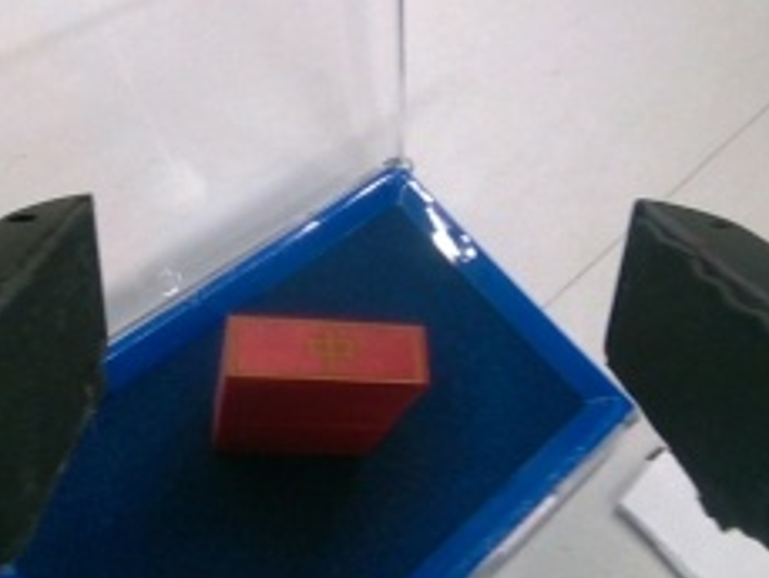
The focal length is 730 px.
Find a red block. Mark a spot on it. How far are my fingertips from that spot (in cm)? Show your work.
Where the fingertips would meet: pixel (341, 281), depth ≈ 10.8 cm
Red block: pixel (320, 378), depth ≈ 11.5 cm
Forward = object depth − fingertip depth = 11.5 − 10.8 = 0.7 cm
Right of the fingertips ≈ -0.3 cm
Down from the fingertips ≈ 1.5 cm
Distance = √(forward² + right² + down²) = √(0.7² + (-0.3)² + 1.5²) = 1.7 cm
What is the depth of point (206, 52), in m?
0.21
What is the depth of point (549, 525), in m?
0.17
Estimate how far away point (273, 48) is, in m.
0.22
